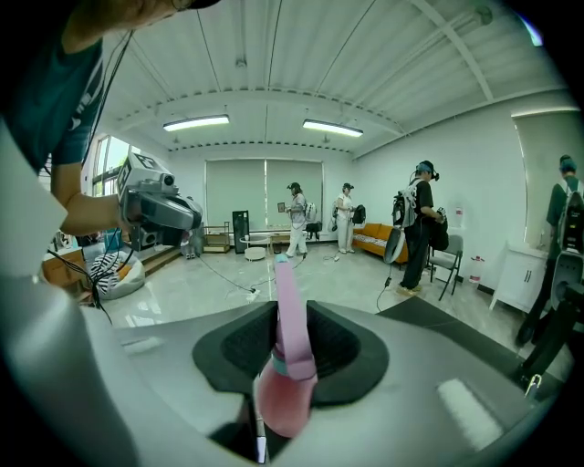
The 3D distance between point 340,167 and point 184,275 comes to 5.05 metres.
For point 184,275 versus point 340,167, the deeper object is point 340,167.
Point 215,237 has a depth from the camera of 3.47 metres.
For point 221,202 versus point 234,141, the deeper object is point 221,202.
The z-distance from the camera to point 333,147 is 3.75 metres.
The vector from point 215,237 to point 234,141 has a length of 2.68 metres.
